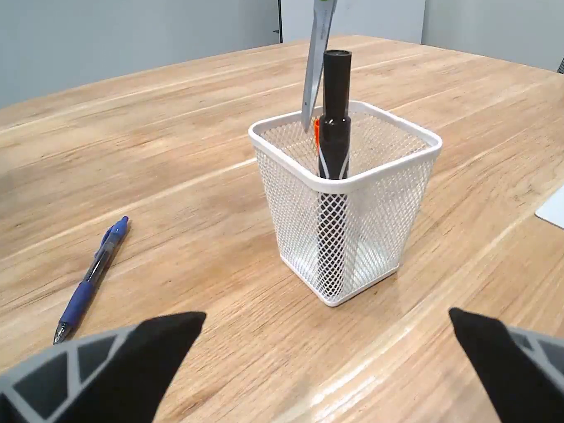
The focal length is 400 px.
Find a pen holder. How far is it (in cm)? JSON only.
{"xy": [343, 231], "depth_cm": 23.1}
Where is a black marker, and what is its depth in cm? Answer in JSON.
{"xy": [332, 148], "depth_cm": 22.3}
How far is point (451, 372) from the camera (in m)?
0.235
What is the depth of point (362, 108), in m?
0.295
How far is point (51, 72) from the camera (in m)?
1.639
